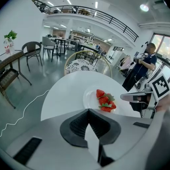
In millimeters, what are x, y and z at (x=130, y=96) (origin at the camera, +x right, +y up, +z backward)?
(164, -43, -137)

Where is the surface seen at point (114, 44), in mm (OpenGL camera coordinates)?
(3069, 4216, -3819)

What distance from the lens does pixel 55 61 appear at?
5.169 ft

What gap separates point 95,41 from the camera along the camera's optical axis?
3635 millimetres

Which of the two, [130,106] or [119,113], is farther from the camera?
[130,106]

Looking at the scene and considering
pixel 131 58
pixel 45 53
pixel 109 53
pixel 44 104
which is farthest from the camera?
pixel 109 53

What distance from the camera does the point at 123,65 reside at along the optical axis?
122.52 inches

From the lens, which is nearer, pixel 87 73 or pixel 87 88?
pixel 87 88

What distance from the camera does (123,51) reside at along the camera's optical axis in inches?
130.27

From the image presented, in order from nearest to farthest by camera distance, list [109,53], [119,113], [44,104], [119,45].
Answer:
1. [44,104]
2. [119,113]
3. [119,45]
4. [109,53]

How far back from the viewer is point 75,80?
0.223m

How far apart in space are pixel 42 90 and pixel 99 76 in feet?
3.491

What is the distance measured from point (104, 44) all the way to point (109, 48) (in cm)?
94.6

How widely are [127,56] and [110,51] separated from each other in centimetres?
225.9

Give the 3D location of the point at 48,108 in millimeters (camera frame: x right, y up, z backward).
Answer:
(-99, -65, -115)

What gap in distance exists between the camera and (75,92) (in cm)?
18.0

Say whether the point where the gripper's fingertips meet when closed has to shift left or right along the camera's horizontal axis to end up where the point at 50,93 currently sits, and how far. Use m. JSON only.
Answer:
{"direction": "left", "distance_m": 0.126}

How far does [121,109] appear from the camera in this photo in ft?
0.625

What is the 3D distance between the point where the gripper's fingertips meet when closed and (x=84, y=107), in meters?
0.051

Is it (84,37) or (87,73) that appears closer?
(87,73)

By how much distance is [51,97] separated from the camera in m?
0.139

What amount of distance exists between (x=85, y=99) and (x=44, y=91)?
3.404ft

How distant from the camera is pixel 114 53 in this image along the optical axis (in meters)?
4.013

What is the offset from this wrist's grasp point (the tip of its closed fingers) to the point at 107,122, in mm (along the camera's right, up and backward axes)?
(16, 1, 56)

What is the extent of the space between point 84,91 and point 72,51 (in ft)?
12.072

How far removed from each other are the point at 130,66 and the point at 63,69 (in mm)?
4118

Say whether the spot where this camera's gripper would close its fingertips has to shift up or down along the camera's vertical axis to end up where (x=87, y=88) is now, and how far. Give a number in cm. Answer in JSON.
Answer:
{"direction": "up", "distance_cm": 3.7}
